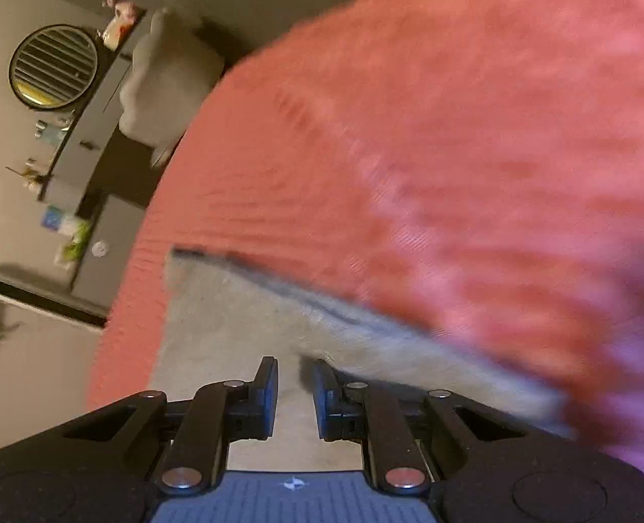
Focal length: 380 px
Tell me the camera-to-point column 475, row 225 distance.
4.9 inches.
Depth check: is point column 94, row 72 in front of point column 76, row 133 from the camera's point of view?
Nope.
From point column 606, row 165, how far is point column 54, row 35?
78.5 inches.
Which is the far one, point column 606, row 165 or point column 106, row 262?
Point column 106, row 262.
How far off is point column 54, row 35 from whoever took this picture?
46.3 inches.
